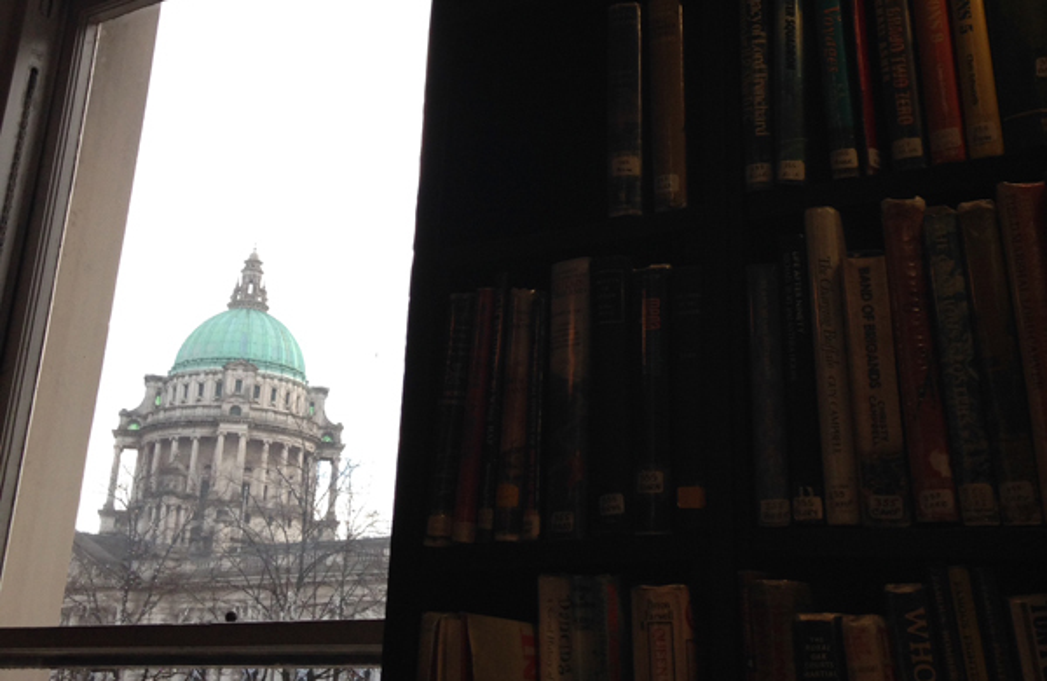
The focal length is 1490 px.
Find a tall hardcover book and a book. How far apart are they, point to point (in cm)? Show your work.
Tall hardcover book: pixel (916, 365), depth ≈ 107.6 cm
Book: pixel (999, 362), depth ≈ 105.1 cm
Offset across the image ≈ 5.1 cm
Depth offset = 107.6 - 105.1 = 2.5 cm
Total distance = sqrt(offset across the image^2 + depth offset^2) = sqrt(5.1^2 + 2.5^2) = 5.7 cm
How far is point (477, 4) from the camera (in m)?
1.36
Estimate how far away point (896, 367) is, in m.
1.09
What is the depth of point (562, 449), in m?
1.18
